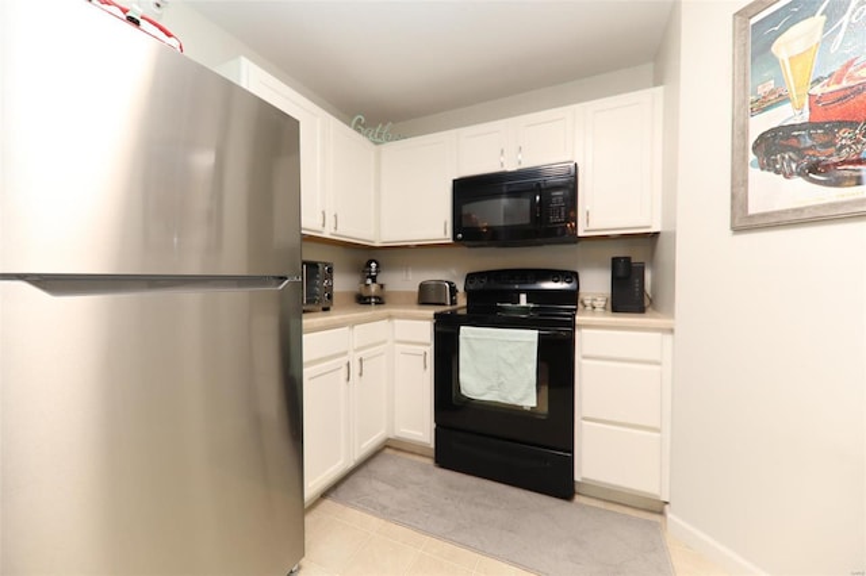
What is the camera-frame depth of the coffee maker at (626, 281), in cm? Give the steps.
Edge pixels: (627, 256), (627, 313)
Physical span across the view ~ 30.5 cm
Span in pixels = 313 - 256 = 57 px
Focal length ~ 330 px
Depth = focal length * physical span / span in pixels = 330 * 30.5 / 57 = 176.6 cm
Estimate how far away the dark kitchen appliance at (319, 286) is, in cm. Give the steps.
Edge pixels: (317, 261), (317, 311)
Physical span across the view ~ 27.4 cm
Span in pixels = 311 - 261 = 50 px
Depth = focal length * physical span / span in pixels = 330 * 27.4 / 50 = 180.8 cm
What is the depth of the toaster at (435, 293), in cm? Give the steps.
Edge pixels: (417, 291), (457, 293)
Physical span across the view ~ 28.4 cm
Span in pixels = sqrt((457 - 417)**2 + (293 - 291)**2) = 40 px
Depth = focal length * physical span / span in pixels = 330 * 28.4 / 40 = 234.3 cm
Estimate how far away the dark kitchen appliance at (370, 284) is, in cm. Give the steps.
Edge pixels: (369, 258), (371, 305)
Physical span across the view ~ 35.0 cm
Span in pixels = sqrt((371 - 369)**2 + (305 - 258)**2) = 47 px
Depth = focal length * physical span / span in pixels = 330 * 35.0 / 47 = 245.7 cm
